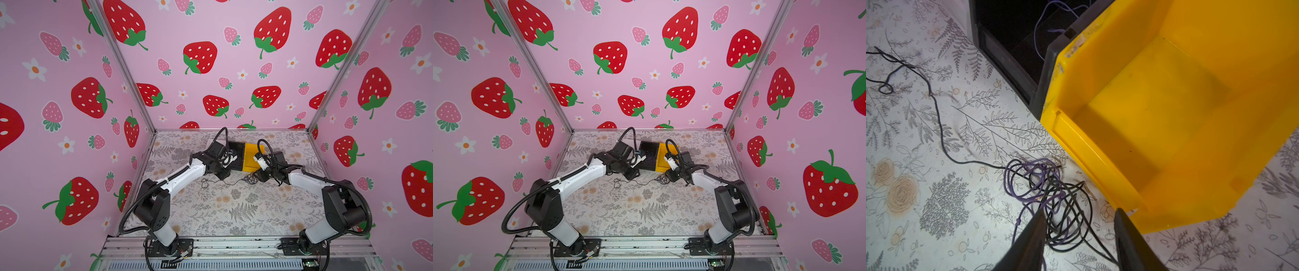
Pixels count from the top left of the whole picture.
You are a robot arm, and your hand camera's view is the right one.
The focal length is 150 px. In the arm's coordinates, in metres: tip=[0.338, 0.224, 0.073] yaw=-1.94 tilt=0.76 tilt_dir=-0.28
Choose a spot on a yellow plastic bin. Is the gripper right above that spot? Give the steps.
Yellow plastic bin: pixel (1077, 145)
Going straight down, the gripper lands at: (1085, 205)
Offset right in the picture ≈ -0.005 m
Offset up in the picture ≈ 0.049 m
Picture right, in the arm's axes = (cos(yaw), sin(yaw)) = (cos(-1.94), sin(-1.94)) = (-0.361, -0.933)
Picture up, in the arm's axes = (-sin(yaw), cos(yaw)) = (0.933, -0.361)
Move = offset right × picture right + offset up × picture up = -0.005 × (-0.361, -0.933) + 0.049 × (0.933, -0.361) = (0.048, -0.013) m
New position = tip + move = (0.338, 0.224) + (0.048, -0.013) = (0.386, 0.211) m
Length of the move = √(0.048² + (-0.013)²) = 0.050 m
Lined up (within 0.02 m)? 0.050 ≥ 0.02, so no
